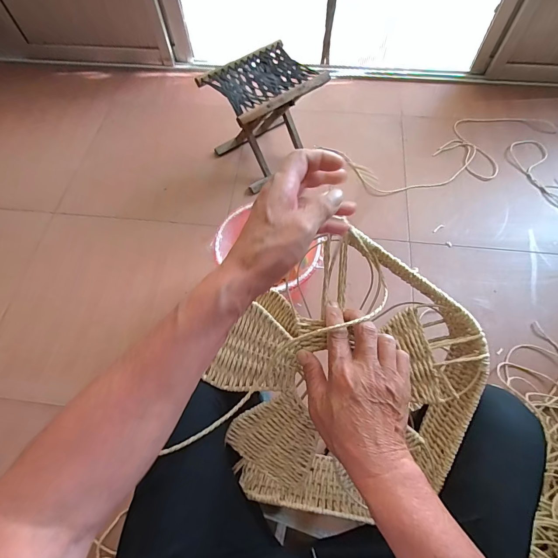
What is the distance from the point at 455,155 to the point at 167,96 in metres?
1.183

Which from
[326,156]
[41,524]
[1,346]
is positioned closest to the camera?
[41,524]

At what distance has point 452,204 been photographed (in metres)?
1.106

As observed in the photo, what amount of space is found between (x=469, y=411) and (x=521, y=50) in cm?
147.4

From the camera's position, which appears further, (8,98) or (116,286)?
(8,98)

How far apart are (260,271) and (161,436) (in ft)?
0.539

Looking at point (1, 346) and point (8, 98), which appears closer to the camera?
point (1, 346)

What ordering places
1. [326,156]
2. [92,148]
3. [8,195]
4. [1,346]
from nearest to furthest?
[326,156]
[1,346]
[8,195]
[92,148]

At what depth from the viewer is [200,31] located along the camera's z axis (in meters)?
1.404

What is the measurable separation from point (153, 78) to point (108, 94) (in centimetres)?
20.5

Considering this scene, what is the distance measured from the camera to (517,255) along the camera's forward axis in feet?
3.367

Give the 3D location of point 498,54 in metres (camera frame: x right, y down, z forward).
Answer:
(0.822, -0.843, 1.267)

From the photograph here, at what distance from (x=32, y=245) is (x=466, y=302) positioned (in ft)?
4.408

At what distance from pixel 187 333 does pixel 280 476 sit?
26.3 cm

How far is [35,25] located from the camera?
55.93 inches

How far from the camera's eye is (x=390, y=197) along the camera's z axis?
1.119 meters

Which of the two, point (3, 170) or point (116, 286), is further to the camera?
point (3, 170)

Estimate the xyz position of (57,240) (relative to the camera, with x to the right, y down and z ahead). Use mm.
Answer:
(-718, -124, 1094)

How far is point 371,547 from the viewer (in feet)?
1.332

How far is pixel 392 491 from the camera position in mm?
307

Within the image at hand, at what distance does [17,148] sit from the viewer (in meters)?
1.267

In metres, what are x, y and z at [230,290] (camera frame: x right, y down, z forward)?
(-0.040, 0.009, 0.282)

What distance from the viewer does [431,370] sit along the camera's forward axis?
388 millimetres
